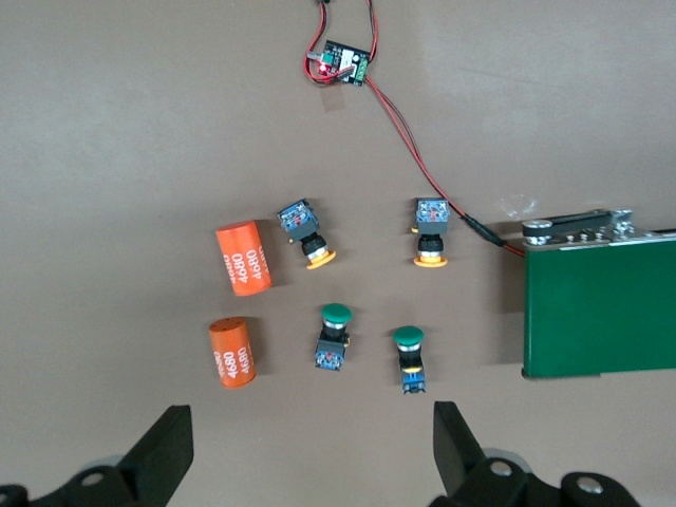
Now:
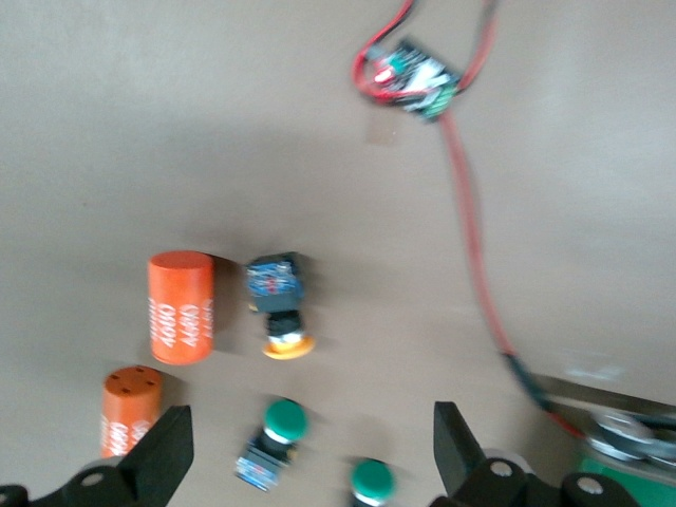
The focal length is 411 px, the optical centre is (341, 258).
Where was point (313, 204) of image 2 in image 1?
[306, 162]
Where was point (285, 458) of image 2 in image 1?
[344, 340]
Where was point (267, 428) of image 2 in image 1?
[326, 321]
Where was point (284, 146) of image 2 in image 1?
[277, 131]
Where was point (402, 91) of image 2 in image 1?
[338, 71]
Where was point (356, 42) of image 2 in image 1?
[300, 52]
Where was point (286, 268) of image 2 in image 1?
[302, 206]
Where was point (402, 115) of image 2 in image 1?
[342, 87]
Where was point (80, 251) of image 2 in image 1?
[165, 249]
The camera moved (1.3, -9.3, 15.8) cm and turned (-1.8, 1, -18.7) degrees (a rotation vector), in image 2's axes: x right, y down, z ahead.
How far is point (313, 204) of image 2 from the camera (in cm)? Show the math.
Match in image 1: (306, 162)
Lens distortion: small
Without the rotation = (306, 162) rotated by (1.8, -1, 18.7) degrees = (334, 141)
Parallax in y = 141 - 204 = -63 px
Pixels from centre = 141 - 258 = -117 px
Depth = (focal length · move down - pixels from centre · move ahead) / parallax = (411 · (-9.3) - (-117) · 15.8) / (-63) = (-3822.3 - (-1848.6)) / (-63) = -1973.7 / (-63) = 31.3 cm
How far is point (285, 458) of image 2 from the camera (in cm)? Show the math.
Match in image 1: (344, 340)
Lens distortion: small
Without the rotation = (344, 340) rotated by (1.8, -1, 18.7) degrees = (313, 322)
Parallax in y = 322 - 458 = -136 px
Pixels from centre = 322 - 258 = 64 px
Depth = (focal length · move down - pixels from centre · move ahead) / parallax = (411 · (-9.3) - 64 · 15.8) / (-136) = (-3822.3 - 1011.2) / (-136) = -4833.5 / (-136) = 35.5 cm
